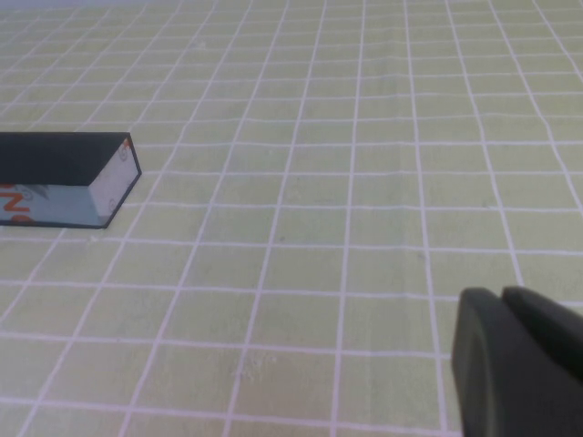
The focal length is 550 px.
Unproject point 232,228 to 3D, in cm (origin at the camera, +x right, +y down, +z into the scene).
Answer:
(-3.9, -0.1, 37.8)

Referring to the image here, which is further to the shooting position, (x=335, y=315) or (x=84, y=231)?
(x=84, y=231)

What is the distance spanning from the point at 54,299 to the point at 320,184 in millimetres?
195

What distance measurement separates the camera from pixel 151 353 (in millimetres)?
302

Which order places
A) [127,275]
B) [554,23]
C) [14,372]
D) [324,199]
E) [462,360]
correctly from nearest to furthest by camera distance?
[462,360] → [14,372] → [127,275] → [324,199] → [554,23]

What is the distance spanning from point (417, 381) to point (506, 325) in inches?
7.44

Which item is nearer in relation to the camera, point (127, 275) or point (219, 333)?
point (219, 333)

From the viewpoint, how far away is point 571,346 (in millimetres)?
91

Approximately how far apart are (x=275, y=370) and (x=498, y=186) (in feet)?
0.694

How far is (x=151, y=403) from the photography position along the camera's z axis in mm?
278

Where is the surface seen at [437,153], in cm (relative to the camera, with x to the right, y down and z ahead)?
(11.4, -5.9, 42.8)

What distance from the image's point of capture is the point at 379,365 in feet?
0.929

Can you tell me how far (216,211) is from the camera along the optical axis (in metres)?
0.395

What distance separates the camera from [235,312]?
31.9 centimetres

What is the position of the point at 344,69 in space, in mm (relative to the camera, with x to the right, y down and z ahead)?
(55, -162, 558)

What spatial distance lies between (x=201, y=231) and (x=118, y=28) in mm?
451

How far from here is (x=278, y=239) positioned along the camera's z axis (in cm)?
36.5

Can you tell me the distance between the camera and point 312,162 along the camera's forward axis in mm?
429

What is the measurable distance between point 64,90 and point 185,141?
0.194 metres

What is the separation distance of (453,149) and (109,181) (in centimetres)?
25.7

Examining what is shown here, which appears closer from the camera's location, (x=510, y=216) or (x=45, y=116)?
(x=510, y=216)

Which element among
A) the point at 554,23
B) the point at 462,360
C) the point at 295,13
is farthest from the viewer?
the point at 295,13

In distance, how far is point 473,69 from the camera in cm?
53.3
